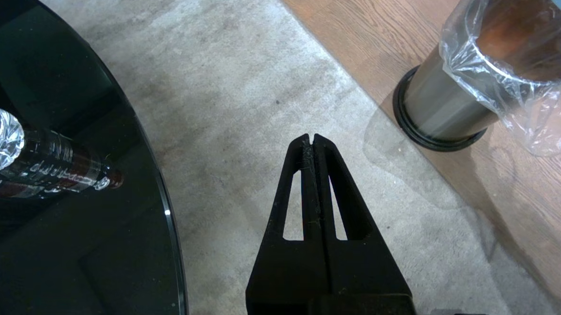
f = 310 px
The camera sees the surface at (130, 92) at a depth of 82.2 centimetres.
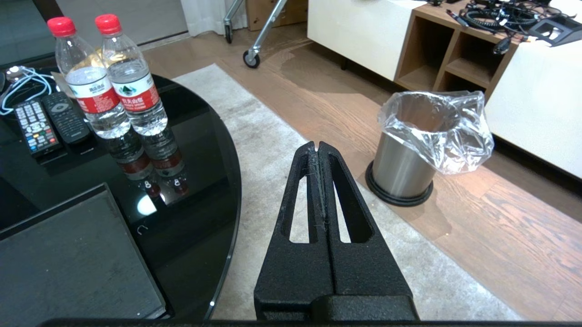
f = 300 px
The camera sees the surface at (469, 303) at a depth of 78.2 centimetres.
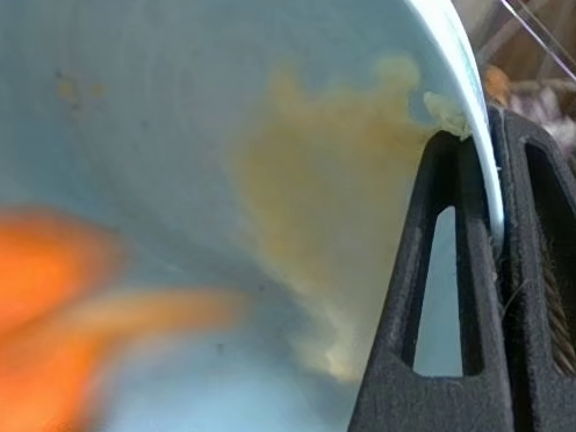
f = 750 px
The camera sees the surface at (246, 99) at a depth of 16.4 centimetres.
